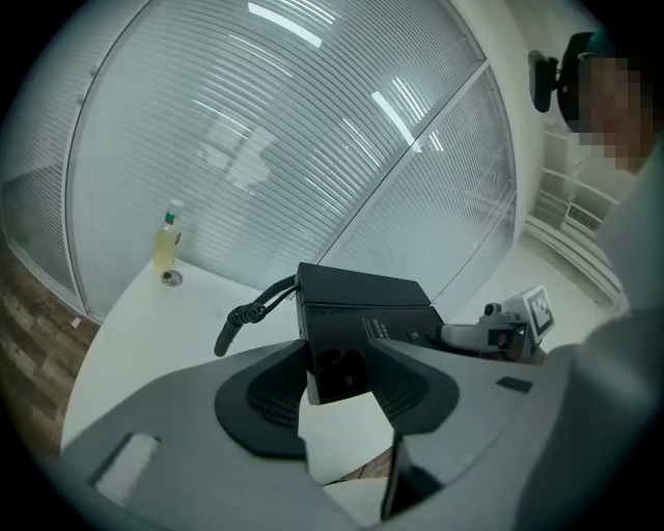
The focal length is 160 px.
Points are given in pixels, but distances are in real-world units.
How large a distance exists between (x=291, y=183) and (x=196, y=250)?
392 millimetres

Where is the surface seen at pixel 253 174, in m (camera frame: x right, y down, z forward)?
(-0.231, -0.261, 0.388)

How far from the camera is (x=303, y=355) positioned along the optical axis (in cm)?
8.8

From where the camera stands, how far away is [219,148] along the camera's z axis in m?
0.313

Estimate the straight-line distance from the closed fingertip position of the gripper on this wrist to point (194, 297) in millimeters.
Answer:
468

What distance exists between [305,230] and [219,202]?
29.3cm

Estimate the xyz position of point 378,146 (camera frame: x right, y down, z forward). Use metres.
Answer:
(0.150, -0.398, 0.444)

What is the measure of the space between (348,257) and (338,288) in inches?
21.21

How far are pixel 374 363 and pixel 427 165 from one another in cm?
73.5

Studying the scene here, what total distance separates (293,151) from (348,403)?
0.798 meters

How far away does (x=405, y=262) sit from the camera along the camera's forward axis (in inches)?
31.29

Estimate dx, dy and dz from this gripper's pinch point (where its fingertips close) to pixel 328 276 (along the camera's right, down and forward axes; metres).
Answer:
(-0.012, -0.044, 0.017)

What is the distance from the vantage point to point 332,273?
129 millimetres

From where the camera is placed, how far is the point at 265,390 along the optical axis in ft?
0.169

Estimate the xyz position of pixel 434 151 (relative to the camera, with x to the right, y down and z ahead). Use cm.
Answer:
(41.1, -46.1, 49.3)

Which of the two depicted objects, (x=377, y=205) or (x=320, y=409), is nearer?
(x=320, y=409)

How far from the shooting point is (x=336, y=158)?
436 millimetres

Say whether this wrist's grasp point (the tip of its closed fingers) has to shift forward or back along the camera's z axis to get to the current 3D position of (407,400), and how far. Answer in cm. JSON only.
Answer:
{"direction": "back", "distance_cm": 5.5}

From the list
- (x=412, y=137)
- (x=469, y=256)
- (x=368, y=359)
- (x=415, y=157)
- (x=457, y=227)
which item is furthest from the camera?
(x=469, y=256)

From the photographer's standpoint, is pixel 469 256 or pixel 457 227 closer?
pixel 457 227

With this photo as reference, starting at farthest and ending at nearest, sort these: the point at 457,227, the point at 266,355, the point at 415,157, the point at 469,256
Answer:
the point at 469,256
the point at 457,227
the point at 415,157
the point at 266,355

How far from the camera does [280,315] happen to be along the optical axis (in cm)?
53.6

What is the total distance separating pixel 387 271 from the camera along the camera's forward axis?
78.4cm

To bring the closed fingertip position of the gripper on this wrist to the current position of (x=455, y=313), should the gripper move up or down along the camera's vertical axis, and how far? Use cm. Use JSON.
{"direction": "down", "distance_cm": 60.2}

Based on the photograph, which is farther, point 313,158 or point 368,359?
point 313,158

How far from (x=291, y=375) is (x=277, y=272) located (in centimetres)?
55.7

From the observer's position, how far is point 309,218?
523 millimetres
